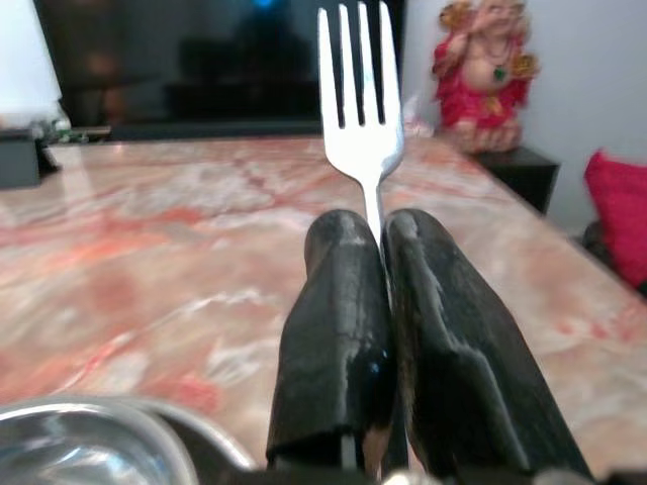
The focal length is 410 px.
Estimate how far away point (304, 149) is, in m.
0.757
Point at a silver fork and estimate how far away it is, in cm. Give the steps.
Pixel: (365, 152)
Edge pixels: (323, 128), (402, 121)
Size in pixels = sqrt((402 - 323)**2 + (128 - 121)**2) = 79 px
Real size ~ 2.3 cm
Distance from the camera = focal length * real size / size in pixels = 410 * 2.3 / 79 = 11.9 cm
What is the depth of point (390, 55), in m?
0.130
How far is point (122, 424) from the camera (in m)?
0.175
